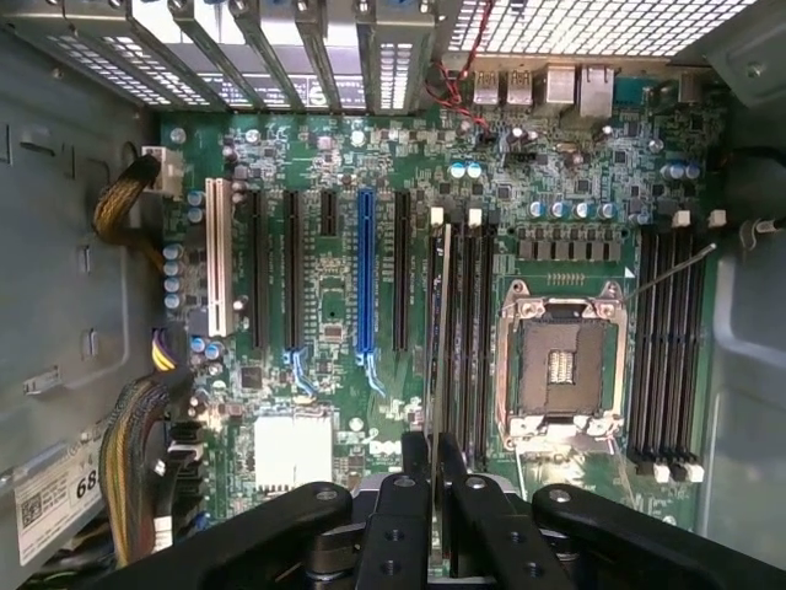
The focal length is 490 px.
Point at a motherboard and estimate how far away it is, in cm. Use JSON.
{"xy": [383, 277], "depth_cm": 28.0}
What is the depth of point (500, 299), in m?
0.282
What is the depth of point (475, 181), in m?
0.275
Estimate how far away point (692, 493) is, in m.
0.297
